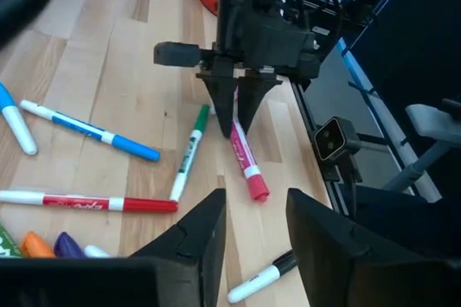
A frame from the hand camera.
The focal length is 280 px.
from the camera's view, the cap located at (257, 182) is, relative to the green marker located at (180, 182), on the right.
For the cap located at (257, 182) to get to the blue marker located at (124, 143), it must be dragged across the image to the left.
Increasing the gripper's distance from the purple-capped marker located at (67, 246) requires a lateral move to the right.
